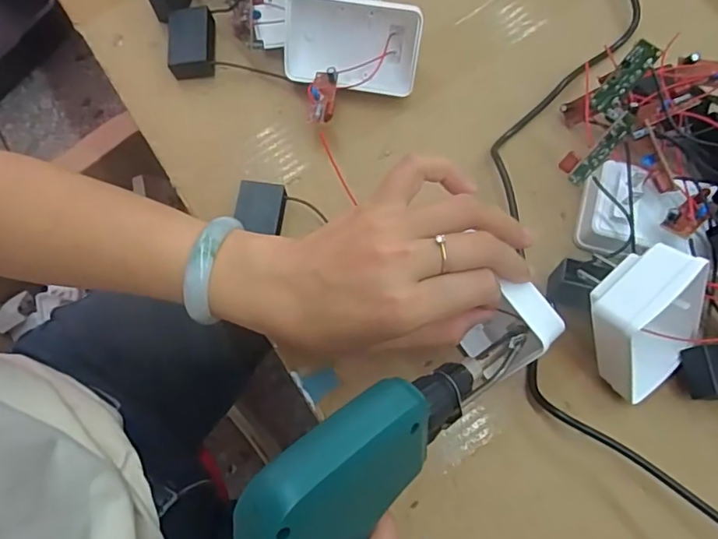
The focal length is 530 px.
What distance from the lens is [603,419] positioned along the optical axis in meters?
0.31

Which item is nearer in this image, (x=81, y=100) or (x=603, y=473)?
(x=603, y=473)

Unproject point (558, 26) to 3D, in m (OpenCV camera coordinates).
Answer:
(0.149, -0.181, 0.396)

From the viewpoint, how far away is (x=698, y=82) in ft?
1.08

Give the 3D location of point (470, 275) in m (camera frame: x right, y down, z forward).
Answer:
(0.052, 0.003, 0.249)

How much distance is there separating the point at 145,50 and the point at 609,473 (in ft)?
1.39

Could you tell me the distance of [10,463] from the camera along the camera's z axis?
0.25 metres

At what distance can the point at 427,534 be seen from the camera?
300 millimetres

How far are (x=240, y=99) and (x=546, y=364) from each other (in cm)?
27.5

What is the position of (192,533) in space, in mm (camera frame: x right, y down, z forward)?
(-124, 196, 396)

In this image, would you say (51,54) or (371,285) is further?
(51,54)

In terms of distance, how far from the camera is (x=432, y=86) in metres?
0.39

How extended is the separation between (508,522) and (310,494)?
16.1cm

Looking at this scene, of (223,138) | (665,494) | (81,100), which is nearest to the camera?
(665,494)

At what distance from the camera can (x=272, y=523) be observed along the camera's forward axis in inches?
7.25

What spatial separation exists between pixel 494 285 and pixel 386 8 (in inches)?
7.99

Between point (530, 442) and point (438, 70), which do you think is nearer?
point (530, 442)

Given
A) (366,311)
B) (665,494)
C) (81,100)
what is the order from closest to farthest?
1. (366,311)
2. (665,494)
3. (81,100)

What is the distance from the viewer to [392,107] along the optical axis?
0.38 meters

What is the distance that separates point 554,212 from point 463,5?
17.9 centimetres

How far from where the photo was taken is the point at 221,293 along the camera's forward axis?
277mm

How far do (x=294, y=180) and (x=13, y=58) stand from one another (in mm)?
1309

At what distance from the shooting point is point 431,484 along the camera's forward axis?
1.011ft
